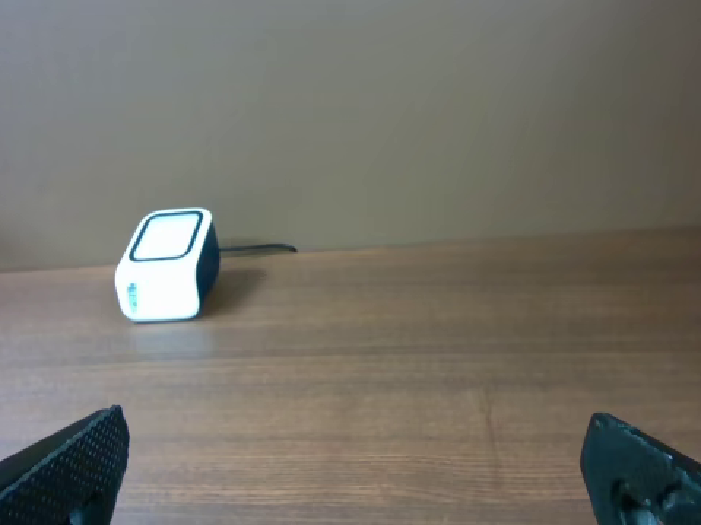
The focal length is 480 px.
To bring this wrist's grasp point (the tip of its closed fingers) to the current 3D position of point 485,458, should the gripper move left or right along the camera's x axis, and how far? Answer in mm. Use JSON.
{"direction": "right", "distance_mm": 88}

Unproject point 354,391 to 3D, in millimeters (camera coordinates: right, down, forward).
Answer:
(3, 104, 383)

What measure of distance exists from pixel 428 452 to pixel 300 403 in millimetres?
110

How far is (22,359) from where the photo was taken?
0.48 m

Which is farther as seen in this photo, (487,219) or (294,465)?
(487,219)

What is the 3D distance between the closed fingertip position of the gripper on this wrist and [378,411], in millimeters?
277

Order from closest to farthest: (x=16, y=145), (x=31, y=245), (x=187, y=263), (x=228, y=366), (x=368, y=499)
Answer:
1. (x=368, y=499)
2. (x=228, y=366)
3. (x=187, y=263)
4. (x=16, y=145)
5. (x=31, y=245)

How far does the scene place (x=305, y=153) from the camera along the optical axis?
22.98 inches

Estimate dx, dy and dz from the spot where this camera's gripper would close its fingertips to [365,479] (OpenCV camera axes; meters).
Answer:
(0.009, 0.106, 0.211)

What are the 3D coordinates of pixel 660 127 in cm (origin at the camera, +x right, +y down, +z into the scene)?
(35.8, -15.6, 53.8)

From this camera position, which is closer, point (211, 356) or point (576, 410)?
point (576, 410)

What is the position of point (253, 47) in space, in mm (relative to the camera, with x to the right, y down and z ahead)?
(-109, -242, 531)

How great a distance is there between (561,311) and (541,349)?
0.07 meters

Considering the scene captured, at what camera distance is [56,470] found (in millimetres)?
74

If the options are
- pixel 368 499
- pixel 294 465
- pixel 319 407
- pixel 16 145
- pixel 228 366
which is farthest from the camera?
pixel 16 145

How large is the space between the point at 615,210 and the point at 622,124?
0.354ft

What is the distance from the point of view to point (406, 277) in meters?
0.55

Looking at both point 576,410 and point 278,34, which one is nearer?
point 576,410

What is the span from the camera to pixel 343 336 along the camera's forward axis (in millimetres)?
455

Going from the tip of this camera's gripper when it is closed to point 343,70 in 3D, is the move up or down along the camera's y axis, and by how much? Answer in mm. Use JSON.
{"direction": "up", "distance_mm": 252}

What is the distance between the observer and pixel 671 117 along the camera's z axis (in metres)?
0.53

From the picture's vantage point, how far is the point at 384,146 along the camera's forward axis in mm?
573

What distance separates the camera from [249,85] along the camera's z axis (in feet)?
1.81

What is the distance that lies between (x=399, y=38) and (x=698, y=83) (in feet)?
1.10

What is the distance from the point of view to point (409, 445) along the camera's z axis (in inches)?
12.89

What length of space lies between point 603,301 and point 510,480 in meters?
0.25

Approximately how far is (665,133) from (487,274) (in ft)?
0.88
